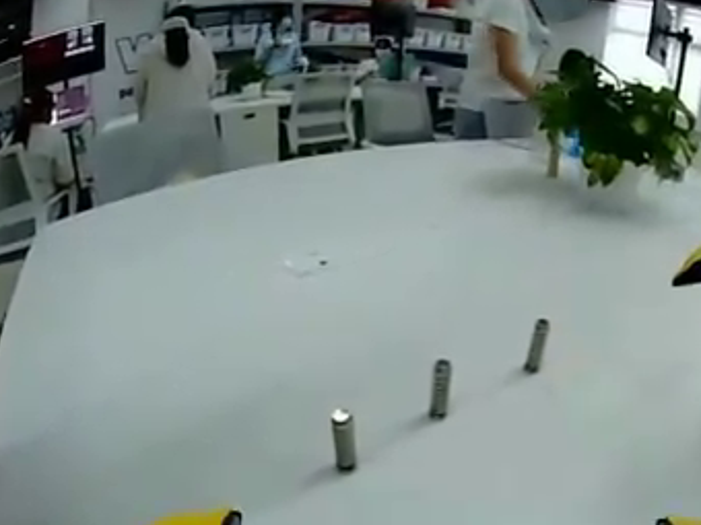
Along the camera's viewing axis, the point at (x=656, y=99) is 66.1 centimetres out.
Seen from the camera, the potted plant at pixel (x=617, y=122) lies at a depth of 70.8 centimetres.
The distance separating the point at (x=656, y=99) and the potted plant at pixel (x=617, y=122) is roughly 10.0 centimetres.
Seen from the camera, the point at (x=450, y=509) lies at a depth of 26.3 centimetres.
